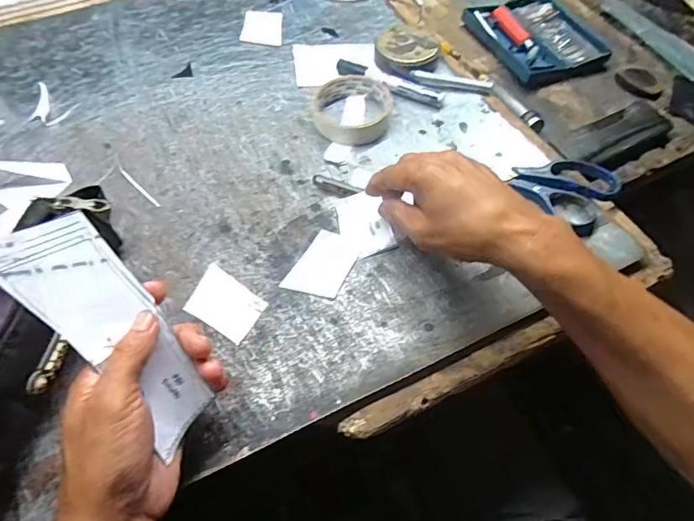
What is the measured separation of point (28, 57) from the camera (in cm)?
57.6

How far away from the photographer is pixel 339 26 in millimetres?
621

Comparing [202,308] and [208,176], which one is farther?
[208,176]

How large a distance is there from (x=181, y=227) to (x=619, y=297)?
359 millimetres

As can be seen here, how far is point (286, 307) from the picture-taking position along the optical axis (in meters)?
0.40

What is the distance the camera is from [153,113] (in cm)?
52.4

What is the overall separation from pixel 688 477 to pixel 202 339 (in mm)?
332

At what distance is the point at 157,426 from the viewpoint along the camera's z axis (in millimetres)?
302

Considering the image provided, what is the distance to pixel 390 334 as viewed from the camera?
0.38 m

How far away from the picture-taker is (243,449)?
1.102 ft

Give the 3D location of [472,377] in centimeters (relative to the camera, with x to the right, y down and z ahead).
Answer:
(9.6, 9.0, 36.7)

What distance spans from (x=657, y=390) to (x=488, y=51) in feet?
1.57

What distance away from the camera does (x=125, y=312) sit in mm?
302

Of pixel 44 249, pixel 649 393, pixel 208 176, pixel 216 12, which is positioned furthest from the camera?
pixel 216 12

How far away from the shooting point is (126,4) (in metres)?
0.63

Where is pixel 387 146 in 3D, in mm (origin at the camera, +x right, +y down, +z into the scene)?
(43, -120, 503)

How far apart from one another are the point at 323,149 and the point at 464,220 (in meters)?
0.22

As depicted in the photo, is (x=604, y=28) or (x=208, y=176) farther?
(x=604, y=28)

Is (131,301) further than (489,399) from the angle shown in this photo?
No

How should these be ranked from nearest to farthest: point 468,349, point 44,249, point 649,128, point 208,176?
point 44,249 < point 468,349 < point 208,176 < point 649,128

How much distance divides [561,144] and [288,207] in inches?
12.28

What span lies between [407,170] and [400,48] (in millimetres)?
275

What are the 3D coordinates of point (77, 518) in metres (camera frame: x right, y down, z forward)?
(-0.137, 0.131, 0.243)
